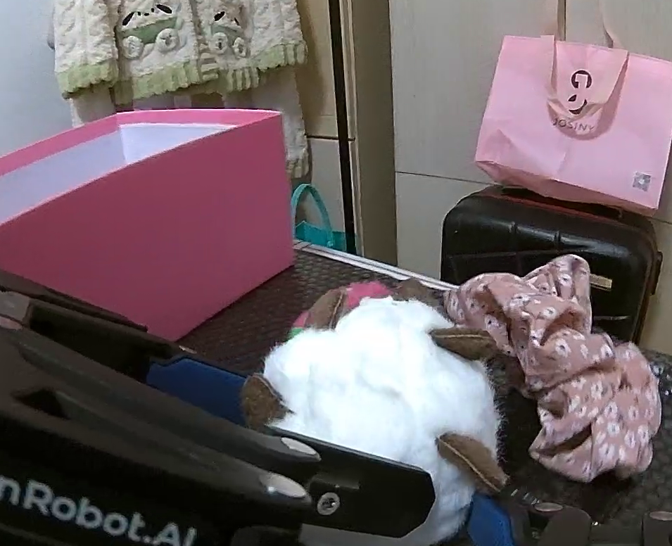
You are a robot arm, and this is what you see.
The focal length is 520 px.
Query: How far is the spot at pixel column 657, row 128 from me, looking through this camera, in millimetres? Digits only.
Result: 684
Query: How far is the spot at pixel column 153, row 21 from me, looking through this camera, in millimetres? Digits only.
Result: 936
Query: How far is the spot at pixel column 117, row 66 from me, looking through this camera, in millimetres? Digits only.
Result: 921
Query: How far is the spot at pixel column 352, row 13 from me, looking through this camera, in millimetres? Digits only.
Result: 1161
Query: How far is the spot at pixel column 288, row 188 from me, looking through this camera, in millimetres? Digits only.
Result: 356
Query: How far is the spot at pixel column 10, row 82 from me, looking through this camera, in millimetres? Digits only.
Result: 1279
